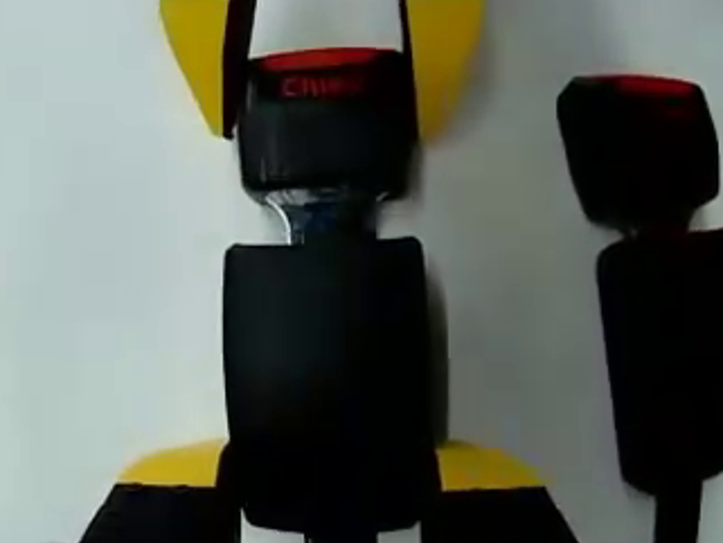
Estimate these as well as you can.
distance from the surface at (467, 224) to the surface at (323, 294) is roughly 58 millimeters
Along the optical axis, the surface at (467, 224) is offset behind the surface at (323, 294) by 36 millimeters.
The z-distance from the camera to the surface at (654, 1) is 160 millimeters.
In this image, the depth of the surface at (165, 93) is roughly 157 millimeters.
